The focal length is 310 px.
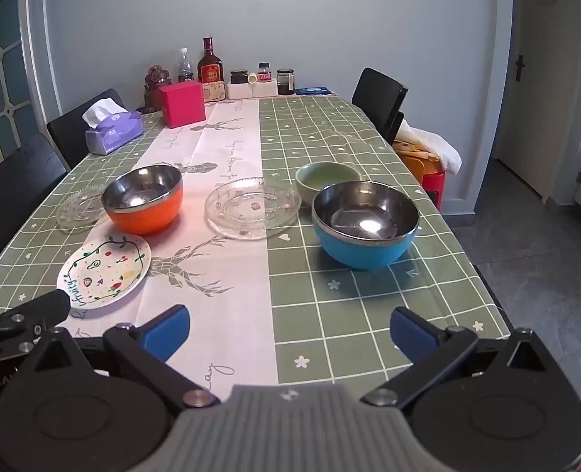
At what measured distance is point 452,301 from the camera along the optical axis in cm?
32.8

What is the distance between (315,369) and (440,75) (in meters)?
1.411

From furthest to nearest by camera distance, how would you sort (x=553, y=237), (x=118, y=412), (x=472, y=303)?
(x=553, y=237)
(x=472, y=303)
(x=118, y=412)

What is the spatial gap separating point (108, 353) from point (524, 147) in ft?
9.948

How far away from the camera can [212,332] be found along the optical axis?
12.09 inches

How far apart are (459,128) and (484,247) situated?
0.684 meters

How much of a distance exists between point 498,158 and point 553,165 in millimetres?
770

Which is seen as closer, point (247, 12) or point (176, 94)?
point (176, 94)

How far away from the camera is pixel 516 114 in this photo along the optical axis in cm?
211.7

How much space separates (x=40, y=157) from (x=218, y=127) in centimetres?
50.9

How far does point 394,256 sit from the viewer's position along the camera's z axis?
13.37 inches

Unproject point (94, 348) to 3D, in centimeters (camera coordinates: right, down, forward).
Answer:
(-5.8, 3.4, 7.5)

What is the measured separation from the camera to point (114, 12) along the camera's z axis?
88.1cm

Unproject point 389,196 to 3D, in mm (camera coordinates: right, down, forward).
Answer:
(131, -52, 394)

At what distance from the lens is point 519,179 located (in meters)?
2.198

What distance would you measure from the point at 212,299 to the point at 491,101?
1.593 metres

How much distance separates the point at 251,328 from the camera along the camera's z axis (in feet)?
1.025

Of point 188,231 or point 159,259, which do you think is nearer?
point 159,259

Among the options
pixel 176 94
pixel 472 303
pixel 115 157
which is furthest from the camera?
pixel 176 94

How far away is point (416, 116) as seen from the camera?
1296mm

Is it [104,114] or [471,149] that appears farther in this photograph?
[471,149]

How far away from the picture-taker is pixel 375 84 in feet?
2.918

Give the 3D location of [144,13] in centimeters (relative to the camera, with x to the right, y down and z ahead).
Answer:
(-59.0, -89.7, 91.6)
